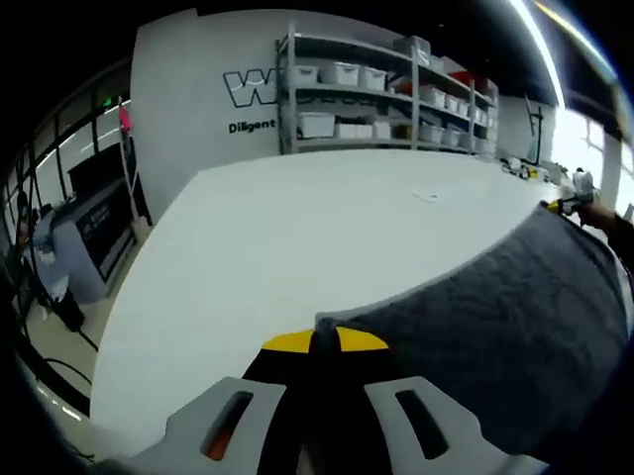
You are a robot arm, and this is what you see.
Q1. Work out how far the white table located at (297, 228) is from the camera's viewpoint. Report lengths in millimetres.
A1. 253 mm

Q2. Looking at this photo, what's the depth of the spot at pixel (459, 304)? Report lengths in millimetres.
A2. 127 mm

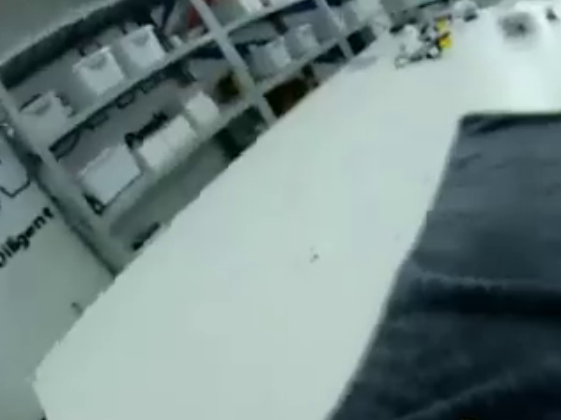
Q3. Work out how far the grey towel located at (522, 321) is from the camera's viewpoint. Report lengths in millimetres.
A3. 292 mm

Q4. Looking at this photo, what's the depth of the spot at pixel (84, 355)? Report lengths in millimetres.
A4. 667 mm

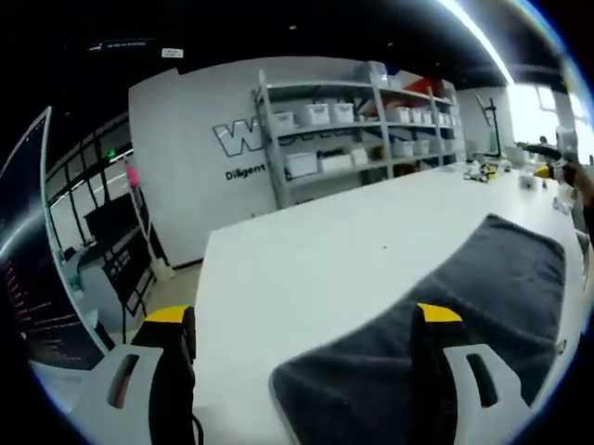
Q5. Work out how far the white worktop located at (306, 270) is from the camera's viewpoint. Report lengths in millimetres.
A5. 451 mm

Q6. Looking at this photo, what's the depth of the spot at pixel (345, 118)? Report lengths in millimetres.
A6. 2041 mm

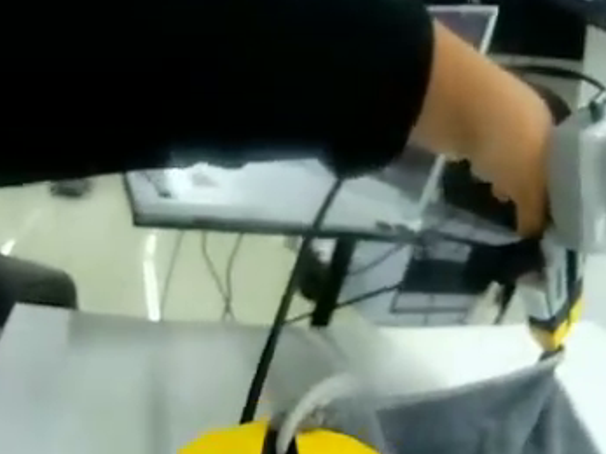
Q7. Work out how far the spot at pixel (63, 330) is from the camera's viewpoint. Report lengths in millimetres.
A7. 236 mm

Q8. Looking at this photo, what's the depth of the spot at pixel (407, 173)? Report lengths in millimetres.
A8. 355 mm

